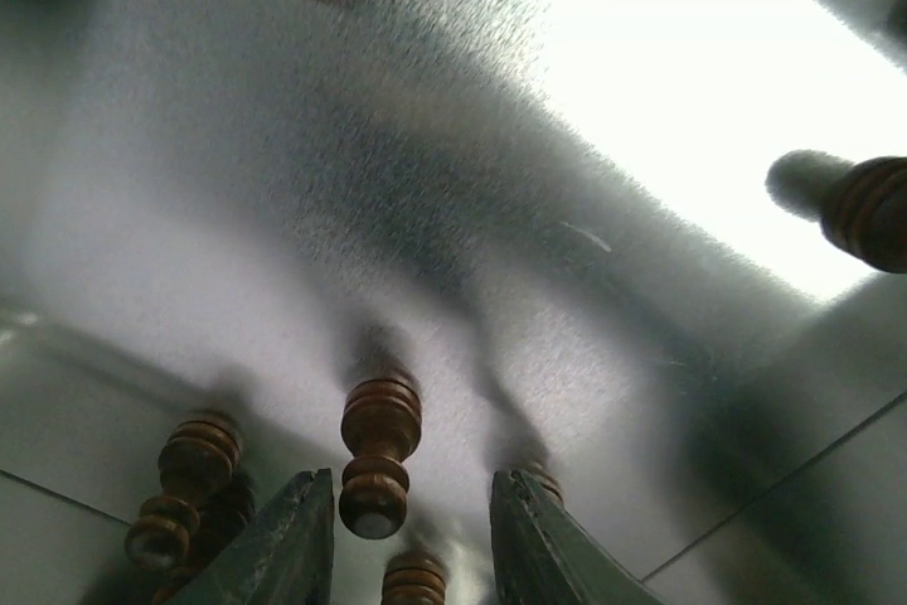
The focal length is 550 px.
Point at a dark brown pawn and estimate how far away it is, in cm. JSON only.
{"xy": [203, 448], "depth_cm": 11.2}
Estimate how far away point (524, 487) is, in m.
0.081
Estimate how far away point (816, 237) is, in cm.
9.3
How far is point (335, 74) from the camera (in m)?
0.085
